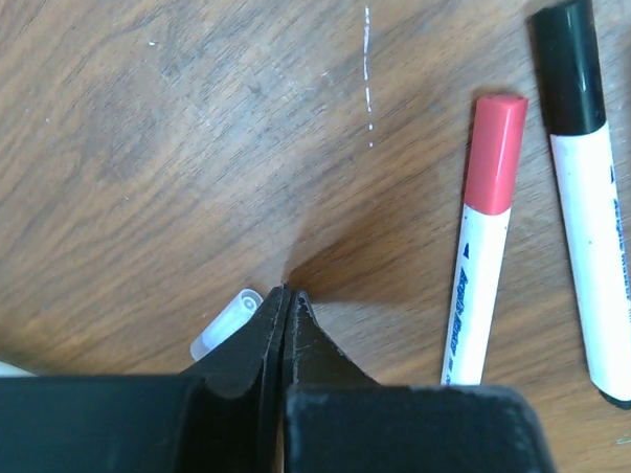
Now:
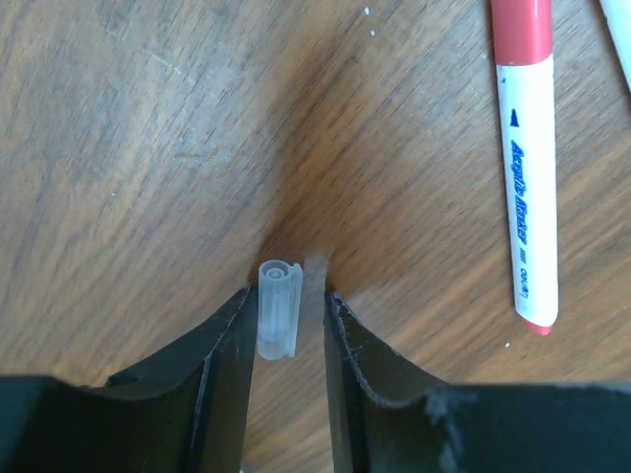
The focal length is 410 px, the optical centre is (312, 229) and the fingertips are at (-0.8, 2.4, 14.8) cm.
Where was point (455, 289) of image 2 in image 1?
[391, 371]
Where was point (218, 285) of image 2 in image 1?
[189, 300]
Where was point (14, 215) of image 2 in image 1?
[41, 187]
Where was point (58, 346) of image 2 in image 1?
[39, 304]
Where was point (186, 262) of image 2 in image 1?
[169, 272]
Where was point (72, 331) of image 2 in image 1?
[56, 295]
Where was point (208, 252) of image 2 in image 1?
[190, 270]
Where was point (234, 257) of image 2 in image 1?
[210, 282]
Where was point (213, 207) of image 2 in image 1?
[204, 236]
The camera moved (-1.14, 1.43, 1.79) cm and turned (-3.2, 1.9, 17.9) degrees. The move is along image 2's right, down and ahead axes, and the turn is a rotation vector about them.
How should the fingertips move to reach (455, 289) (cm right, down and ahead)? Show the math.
In image 1: (391, 371)
Lens distortion: small
With the camera's turn undone = (391, 371) rotated by (3.2, -1.9, -17.9) degrees = (411, 317)
Disparity in x = 411 - 455 = -44 px
Pixels from centre = 411 - 312 = 99 px
Depth = (focal length * move right - pixels from centre * move ahead) / disparity = (410 * (-1.14) - 99 * 1.79) / (-44) = (-467.4 - 177.21) / (-44) = -644.61 / (-44) = 14.7 cm
Right of the camera = (x - centre x) * depth / focal length = (455 - 312) * 14.7 / 410 = 5.1 cm
Down from the camera = (y - centre y) * depth / focal length = (289 - 229) * 14.7 / 410 = 2.2 cm
Offset = (right, down, depth) - fingertips = (5.1, 2.2, 14.7) - (-0.8, 2.4, 14.8) = (5.9, -0.2, -0.1) cm
Between the fingers? no
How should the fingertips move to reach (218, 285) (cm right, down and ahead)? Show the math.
In image 1: (189, 300)
Lens distortion: small
With the camera's turn undone = (189, 300) rotated by (3.2, -1.9, -17.9) degrees = (200, 314)
Disparity in y = 314 - 285 = 29 px
Pixels from centre = 314 - 229 = 85 px
Depth = (focal length * move down - pixels from centre * move ahead) / disparity = (410 * 1.43 - 85 * 1.79) / 29 = (586.3 - 152.15) / 29 = 434.15 / 29 = 15.0 cm
Right of the camera = (x - centre x) * depth / focal length = (218 - 312) * 15.0 / 410 = -3.4 cm
Down from the camera = (y - centre y) * depth / focal length = (285 - 229) * 15.0 / 410 = 2.0 cm
Offset = (right, down, depth) - fingertips = (-3.4, 2.0, 15.0) - (-0.8, 2.4, 14.8) = (-2.6, -0.4, 0.2) cm
Between the fingers? maybe
